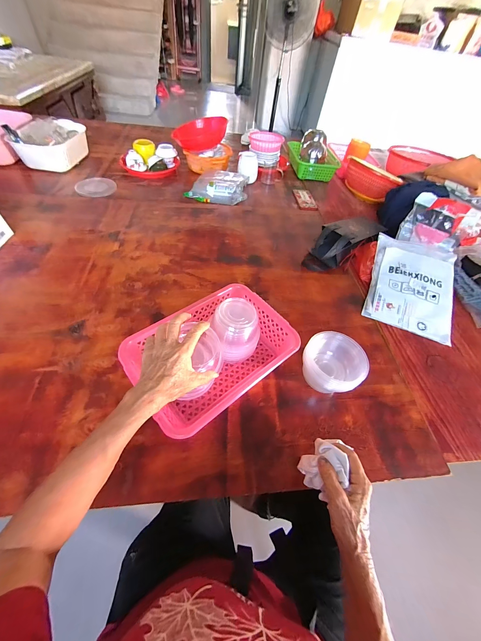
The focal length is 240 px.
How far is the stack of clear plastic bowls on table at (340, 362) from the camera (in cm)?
49.5
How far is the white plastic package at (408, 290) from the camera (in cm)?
69.7
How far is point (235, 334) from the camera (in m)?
0.471
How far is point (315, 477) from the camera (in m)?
0.346
